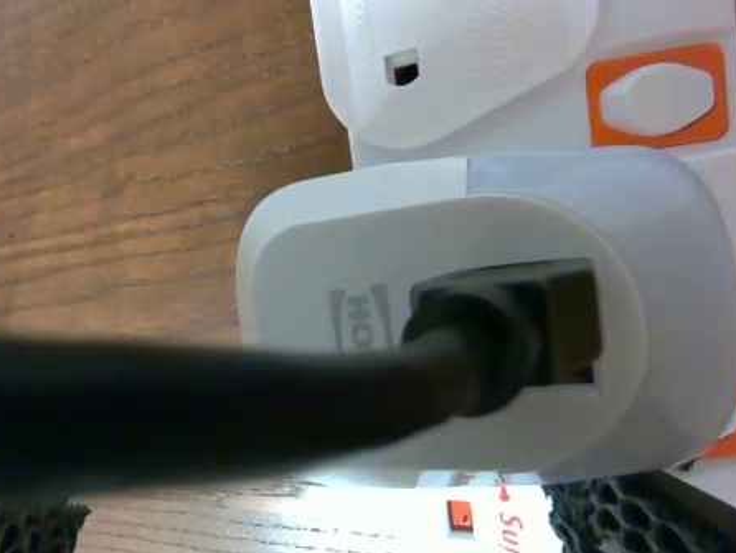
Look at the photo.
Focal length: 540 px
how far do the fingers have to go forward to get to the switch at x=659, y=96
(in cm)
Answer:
2.1 centimeters
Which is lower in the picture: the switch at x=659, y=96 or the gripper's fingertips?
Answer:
the gripper's fingertips
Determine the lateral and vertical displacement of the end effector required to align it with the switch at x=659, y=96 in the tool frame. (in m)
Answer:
right 0.060 meters, up 0.065 meters
